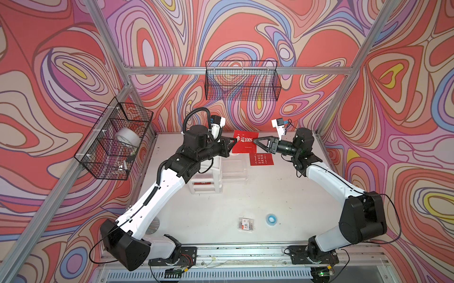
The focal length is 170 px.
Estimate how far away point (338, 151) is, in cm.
106.0
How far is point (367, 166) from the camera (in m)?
0.828
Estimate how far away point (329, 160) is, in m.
1.137
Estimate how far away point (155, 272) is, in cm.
71.7
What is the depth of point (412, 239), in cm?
63.6
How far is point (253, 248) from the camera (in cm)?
78.2
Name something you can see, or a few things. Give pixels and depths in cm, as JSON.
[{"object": "blue tape roll", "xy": [272, 219], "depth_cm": 84.8}, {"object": "white tape roll in basket", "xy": [123, 134], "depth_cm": 76.7}]
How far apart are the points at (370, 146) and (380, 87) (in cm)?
26.4
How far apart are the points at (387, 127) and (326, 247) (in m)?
0.553
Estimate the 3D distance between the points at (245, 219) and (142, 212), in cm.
53.6
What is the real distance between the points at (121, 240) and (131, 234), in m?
0.021
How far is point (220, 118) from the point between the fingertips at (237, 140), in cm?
12.5
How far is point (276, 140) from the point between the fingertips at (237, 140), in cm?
15.4
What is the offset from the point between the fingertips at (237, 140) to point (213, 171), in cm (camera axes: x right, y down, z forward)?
-10.1, 13.3, 8.2
